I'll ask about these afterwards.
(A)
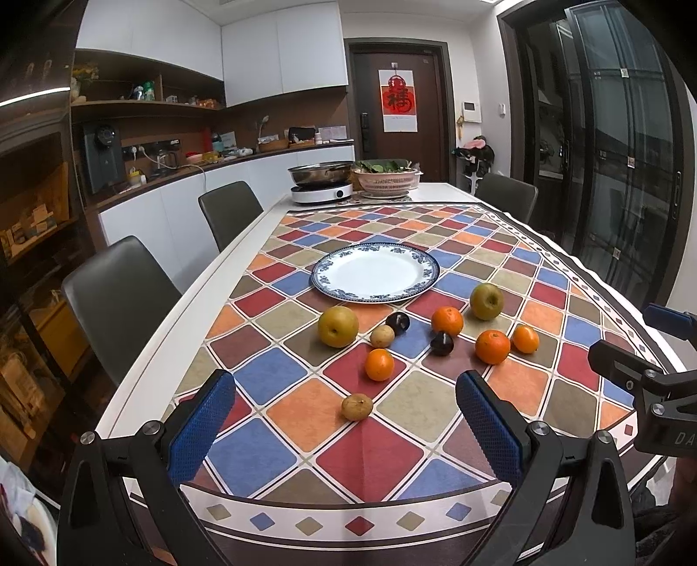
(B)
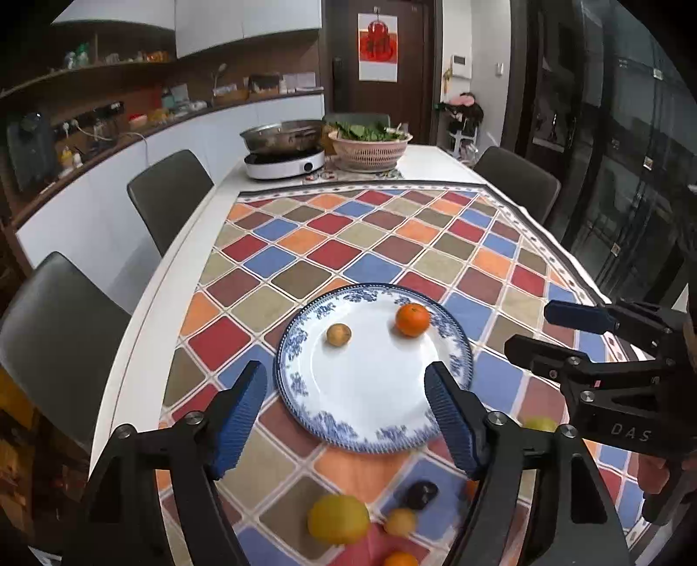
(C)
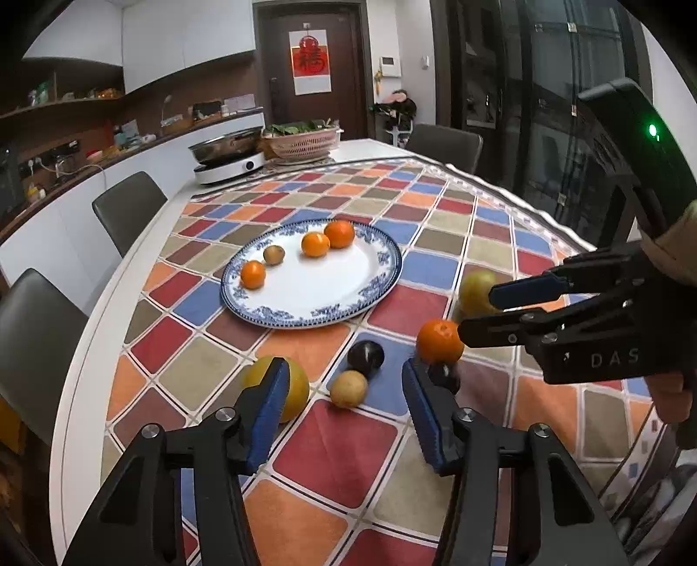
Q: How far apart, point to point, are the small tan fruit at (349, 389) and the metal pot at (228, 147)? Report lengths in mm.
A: 798 millimetres.
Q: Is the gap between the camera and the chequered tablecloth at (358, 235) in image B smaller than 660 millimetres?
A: Yes.
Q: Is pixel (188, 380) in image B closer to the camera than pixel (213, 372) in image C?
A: No.
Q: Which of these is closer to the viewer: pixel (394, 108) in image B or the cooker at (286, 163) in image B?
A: The cooker at (286, 163) in image B.
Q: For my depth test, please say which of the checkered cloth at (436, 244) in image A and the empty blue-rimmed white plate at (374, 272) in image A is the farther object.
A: The checkered cloth.
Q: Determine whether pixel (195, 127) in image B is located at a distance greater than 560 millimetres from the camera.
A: Yes.
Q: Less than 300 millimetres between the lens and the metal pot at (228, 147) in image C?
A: No.
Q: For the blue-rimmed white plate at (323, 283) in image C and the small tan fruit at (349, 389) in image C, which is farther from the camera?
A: The blue-rimmed white plate.
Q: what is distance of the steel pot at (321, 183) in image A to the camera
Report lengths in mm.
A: 955 millimetres.
